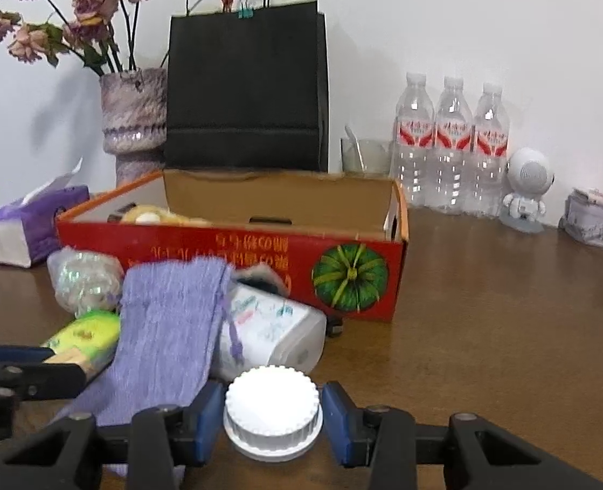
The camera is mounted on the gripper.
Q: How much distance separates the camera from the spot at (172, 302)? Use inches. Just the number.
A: 9.3
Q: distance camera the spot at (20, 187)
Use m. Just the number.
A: 0.882
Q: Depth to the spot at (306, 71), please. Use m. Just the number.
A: 0.549
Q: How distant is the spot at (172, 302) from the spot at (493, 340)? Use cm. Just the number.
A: 24.7
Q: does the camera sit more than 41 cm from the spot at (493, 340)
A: nope
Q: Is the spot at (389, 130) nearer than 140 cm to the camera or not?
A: yep
